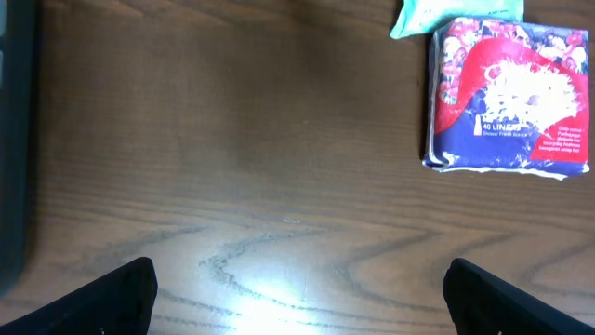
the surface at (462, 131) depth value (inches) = 9.8
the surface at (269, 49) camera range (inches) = 10.9
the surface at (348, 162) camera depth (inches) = 11.2
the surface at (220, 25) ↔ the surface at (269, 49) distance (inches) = 1.9
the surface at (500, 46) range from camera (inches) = 9.8
